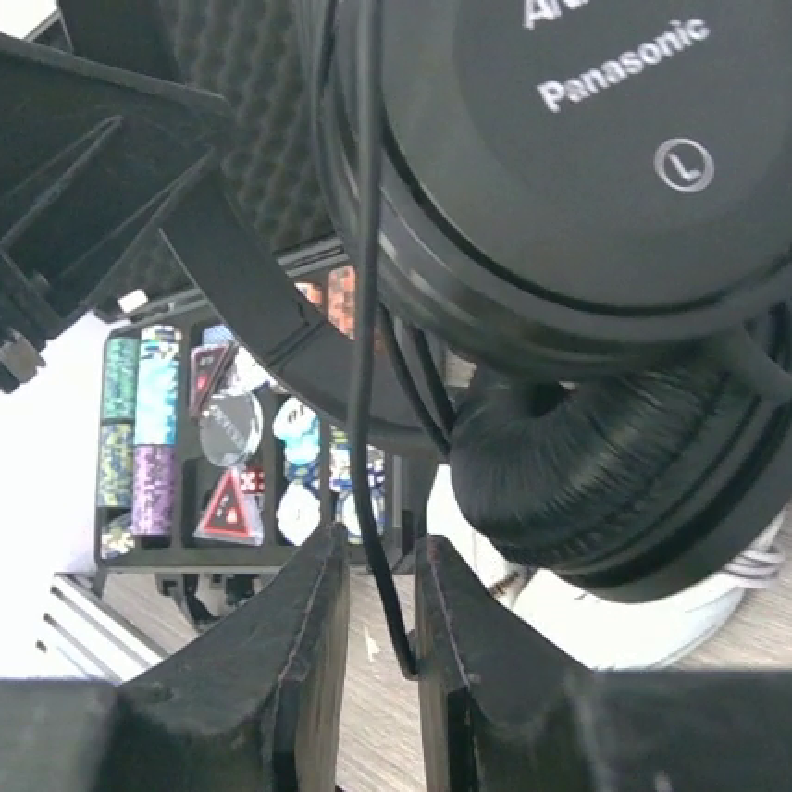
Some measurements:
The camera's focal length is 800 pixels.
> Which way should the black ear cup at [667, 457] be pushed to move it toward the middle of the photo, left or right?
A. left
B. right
A
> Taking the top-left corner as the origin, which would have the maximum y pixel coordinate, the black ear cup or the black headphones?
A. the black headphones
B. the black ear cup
B
